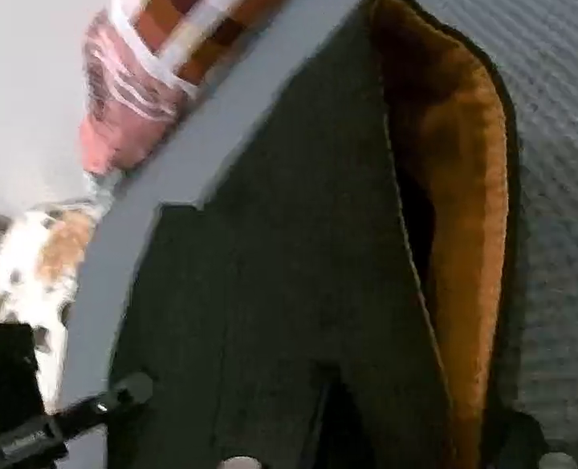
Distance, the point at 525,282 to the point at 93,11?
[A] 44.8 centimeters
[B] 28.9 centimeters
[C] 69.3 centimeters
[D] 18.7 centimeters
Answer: [C]
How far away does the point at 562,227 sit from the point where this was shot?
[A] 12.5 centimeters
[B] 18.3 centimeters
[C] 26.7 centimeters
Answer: [A]
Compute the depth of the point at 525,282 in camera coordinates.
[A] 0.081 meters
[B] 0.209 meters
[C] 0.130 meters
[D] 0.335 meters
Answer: [C]
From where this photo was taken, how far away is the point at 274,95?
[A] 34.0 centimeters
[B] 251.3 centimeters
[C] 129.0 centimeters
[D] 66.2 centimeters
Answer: [A]
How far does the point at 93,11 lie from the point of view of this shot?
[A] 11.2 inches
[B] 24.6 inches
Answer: [B]
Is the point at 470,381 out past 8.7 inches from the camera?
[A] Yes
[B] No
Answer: [B]
